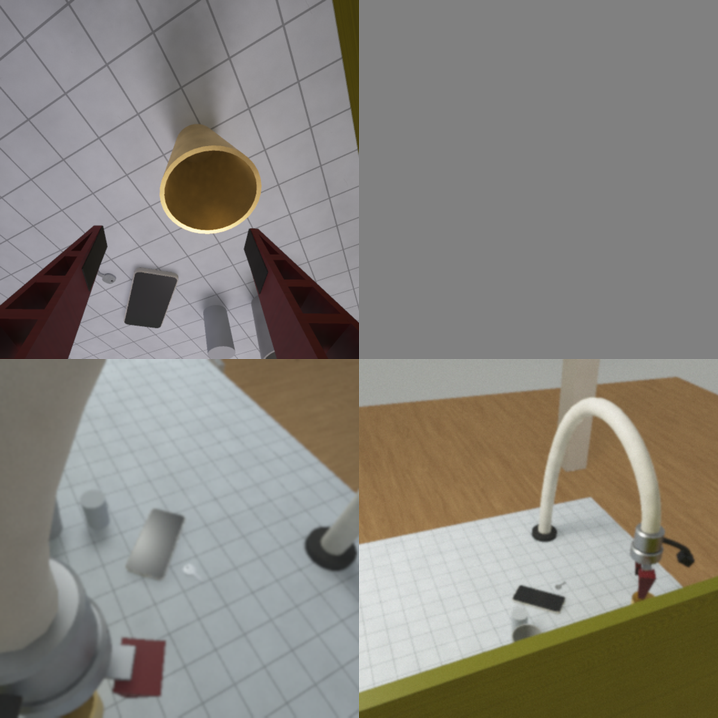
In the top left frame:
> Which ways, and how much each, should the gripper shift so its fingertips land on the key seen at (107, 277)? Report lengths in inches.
4.5 inches to the left; 8.3 inches down; 4.7 inches forward.
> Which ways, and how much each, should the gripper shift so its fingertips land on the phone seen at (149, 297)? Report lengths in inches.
1.9 inches to the left; 10.0 inches down; 4.5 inches forward.
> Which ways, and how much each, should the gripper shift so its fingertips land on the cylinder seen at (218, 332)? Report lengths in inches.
2.5 inches to the right; 11.3 inches down; 3.0 inches forward.
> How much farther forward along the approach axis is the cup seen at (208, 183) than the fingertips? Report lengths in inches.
~3.3 inches.
